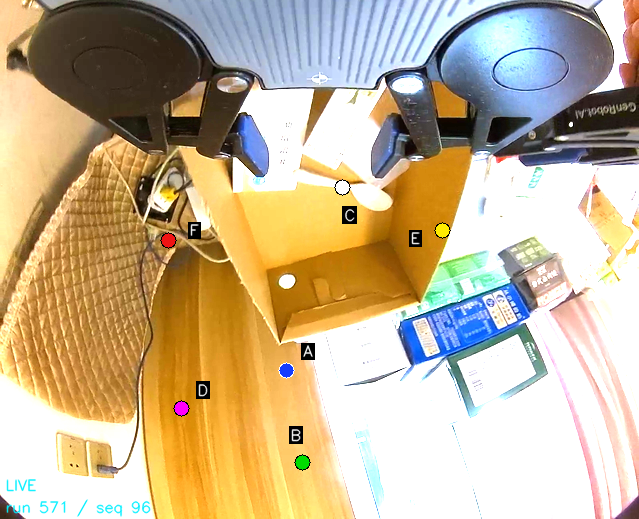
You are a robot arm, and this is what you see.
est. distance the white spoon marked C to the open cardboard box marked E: 5.1 inches
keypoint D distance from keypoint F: 18.4 inches
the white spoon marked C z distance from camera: 14.1 inches
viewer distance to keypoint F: 31.0 inches
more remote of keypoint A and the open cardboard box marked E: keypoint A
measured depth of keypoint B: 20.6 inches
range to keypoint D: 24.3 inches
